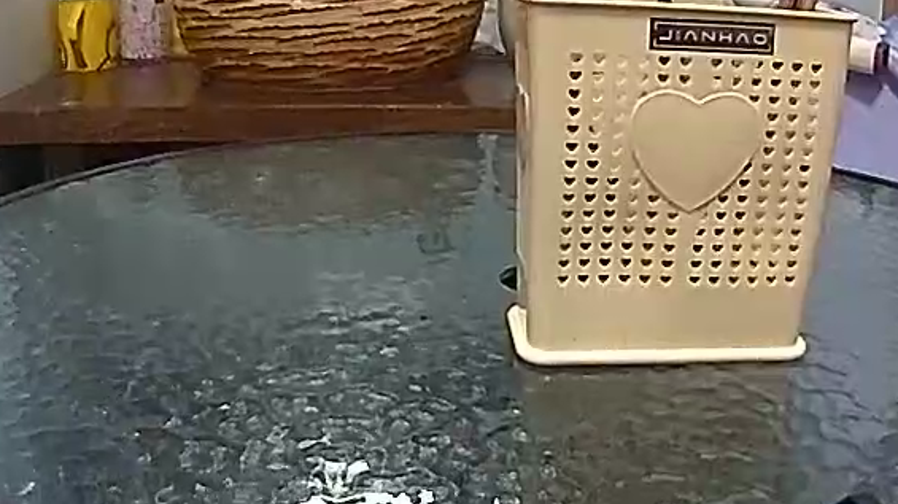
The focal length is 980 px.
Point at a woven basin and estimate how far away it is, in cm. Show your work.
Location: (255, 19)
Opposite edges: (179, 25), (478, 22)
Span in pixels = sqrt((478 - 179)**2 + (25 - 22)**2) = 299 px
Real span ~ 34.8 cm
Depth = focal length * real span / span in pixels = 980 * 34.8 / 299 = 114.1 cm
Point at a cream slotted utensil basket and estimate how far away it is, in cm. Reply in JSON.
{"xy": [669, 127], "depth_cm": 38.5}
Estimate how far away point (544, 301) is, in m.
0.413
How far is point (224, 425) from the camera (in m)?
0.369
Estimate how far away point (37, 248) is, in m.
0.564
